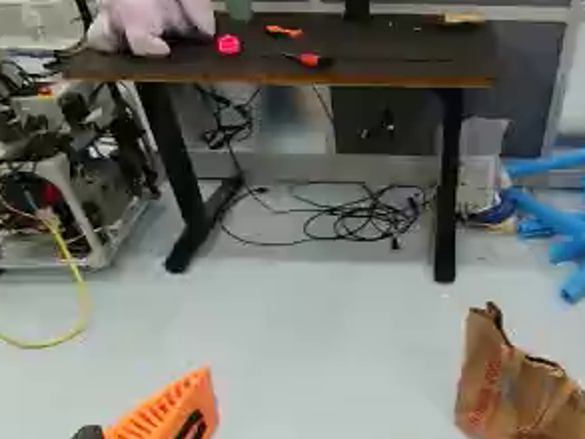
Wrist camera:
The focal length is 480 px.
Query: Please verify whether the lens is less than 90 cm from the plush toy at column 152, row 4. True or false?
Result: false
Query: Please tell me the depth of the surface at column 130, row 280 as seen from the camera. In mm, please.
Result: 1684 mm
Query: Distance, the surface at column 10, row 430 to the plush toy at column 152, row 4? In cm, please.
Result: 109.5 cm
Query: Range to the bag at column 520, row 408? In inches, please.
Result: 33.7 in
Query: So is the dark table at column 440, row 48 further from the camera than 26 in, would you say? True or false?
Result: true
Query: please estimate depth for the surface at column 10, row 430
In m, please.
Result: 1.258 m
